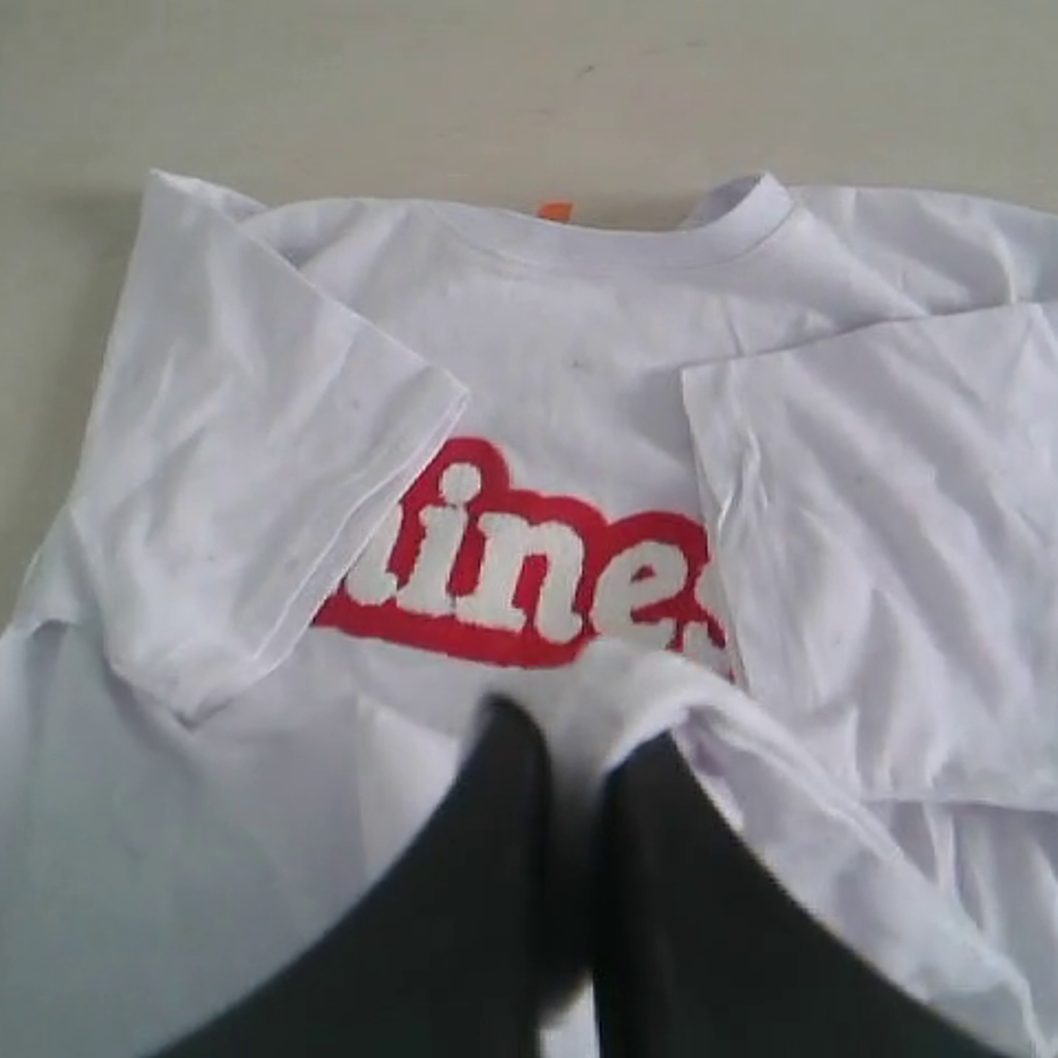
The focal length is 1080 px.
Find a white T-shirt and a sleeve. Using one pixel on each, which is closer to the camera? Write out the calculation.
White T-shirt: at (812, 441), depth ≈ 40.3 cm
Sleeve: at (263, 424), depth ≈ 46.2 cm
Compare the depths: 40.3 < 46.2
Answer: white T-shirt
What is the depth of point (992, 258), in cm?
42.1
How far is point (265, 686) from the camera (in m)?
0.424
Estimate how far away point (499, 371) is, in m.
0.448
